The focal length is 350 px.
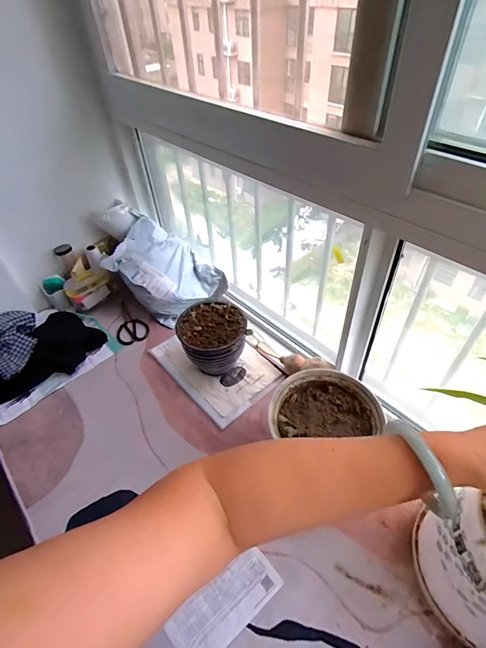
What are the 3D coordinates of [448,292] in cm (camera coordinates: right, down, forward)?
(40.2, -6.3, 69.0)

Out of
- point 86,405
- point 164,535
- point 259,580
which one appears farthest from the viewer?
point 86,405

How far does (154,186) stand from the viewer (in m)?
1.21

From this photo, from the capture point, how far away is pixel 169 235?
4.151 ft

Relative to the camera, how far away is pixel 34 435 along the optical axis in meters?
0.89

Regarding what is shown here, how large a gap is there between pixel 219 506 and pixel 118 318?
0.98m

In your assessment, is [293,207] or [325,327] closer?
[293,207]

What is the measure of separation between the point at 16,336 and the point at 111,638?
100.5 centimetres

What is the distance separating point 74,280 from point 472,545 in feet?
3.75

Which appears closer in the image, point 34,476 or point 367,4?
point 367,4

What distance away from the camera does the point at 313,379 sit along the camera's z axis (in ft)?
2.48

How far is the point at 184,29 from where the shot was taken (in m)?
0.84

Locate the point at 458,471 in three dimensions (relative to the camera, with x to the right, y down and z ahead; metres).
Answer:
(0.152, 0.104, 0.248)

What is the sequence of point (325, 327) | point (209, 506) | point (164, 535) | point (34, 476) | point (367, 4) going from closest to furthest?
1. point (164, 535)
2. point (209, 506)
3. point (367, 4)
4. point (34, 476)
5. point (325, 327)

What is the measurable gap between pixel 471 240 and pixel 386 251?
0.12 meters

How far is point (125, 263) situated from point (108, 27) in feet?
1.95

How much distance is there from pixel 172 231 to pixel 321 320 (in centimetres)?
63.2

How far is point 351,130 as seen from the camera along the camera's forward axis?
1.725 ft

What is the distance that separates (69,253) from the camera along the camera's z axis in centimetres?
116.6

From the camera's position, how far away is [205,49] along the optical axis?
87.7 centimetres

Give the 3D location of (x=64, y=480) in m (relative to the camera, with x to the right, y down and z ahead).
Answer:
(-0.416, 0.364, 0.821)

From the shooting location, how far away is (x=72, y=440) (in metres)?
0.88

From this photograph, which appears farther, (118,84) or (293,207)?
(118,84)
